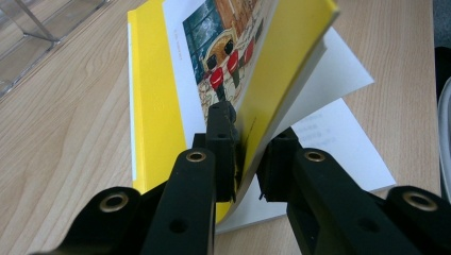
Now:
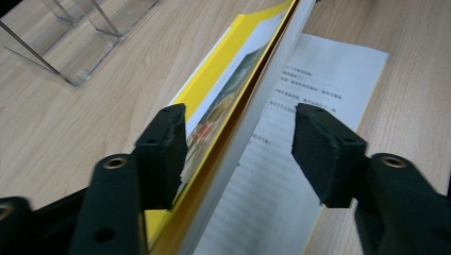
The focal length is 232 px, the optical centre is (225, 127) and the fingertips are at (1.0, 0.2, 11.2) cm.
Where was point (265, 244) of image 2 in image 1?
out of view
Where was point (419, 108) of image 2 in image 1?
[397, 113]
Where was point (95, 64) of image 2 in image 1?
[20, 73]
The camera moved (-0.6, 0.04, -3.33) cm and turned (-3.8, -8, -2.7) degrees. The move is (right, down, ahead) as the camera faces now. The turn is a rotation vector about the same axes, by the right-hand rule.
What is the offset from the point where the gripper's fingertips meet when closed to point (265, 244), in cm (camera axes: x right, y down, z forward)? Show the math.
Match in image 1: out of view, so can't triangulate
Estimated depth ≈ 15.4 cm
Right of the camera = (x - centre x) · depth / focal length = (265 - 225) · 15.4 / 232 = 2.7 cm
Down from the camera = (y - centre y) · depth / focal length = (244 - 127) · 15.4 / 232 = 7.8 cm
Offset = (right, down, depth) - fingertips = (2.7, 7.8, 15.4) - (1.0, 0.2, 11.2) = (1.7, 7.6, 4.2) cm
If I closed now, would that point be between the fingertips? no
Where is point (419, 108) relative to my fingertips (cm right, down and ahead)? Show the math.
Match in image 1: (397, 113)
Lens distortion: small
With the camera's turn undone = (397, 113) rotated by (3.8, 8, 2.7) degrees = (456, 105)
Parallax in x = 456 - 419 = 37 px
Pixels from centre = 456 - 225 = 231 px
Depth = (focal length · move right - pixels from centre · move ahead) / parallax = (232 · (-0.6) - 231 · (-3.33)) / 37 = (-139.2 - (-769.23)) / 37 = 630.03 / 37 = 17.0 cm
Right of the camera ≈ 14.4 cm
Down from the camera ≈ -1.4 cm
Offset = (right, down, depth) - fingertips = (14.4, -1.4, 17.0) - (1.0, 0.2, 11.2) = (13.4, -1.6, 5.8) cm
If I closed now, would that point be between the fingertips? no
